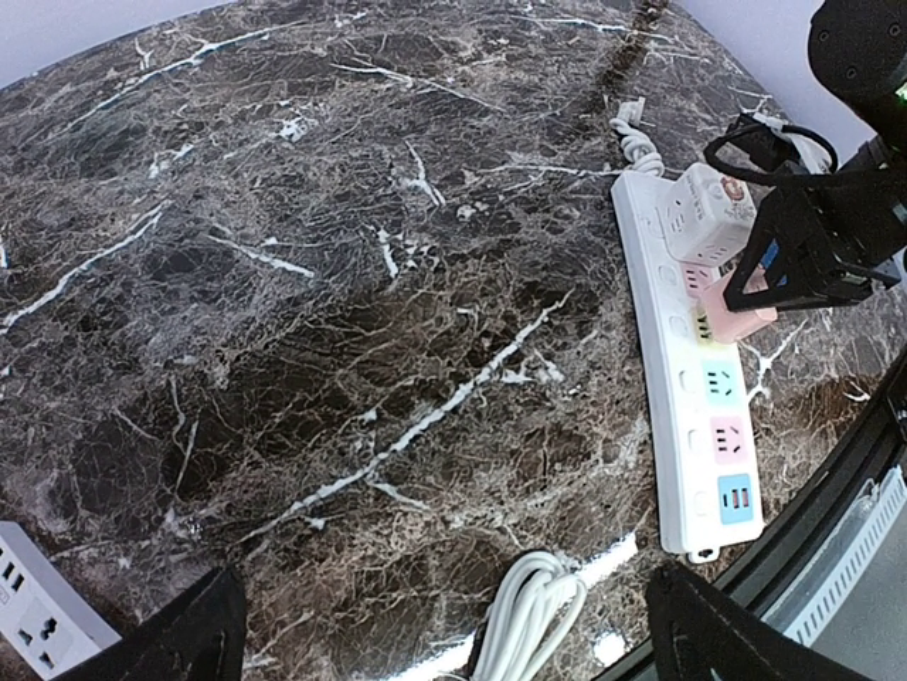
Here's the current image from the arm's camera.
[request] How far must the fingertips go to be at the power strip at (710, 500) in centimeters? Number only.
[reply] 25.8
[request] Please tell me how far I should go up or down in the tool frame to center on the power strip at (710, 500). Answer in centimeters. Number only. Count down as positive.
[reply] 12.0
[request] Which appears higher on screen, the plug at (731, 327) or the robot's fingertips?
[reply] the plug at (731, 327)
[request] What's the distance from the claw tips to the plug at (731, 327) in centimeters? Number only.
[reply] 28.3
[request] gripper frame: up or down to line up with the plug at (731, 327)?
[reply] down
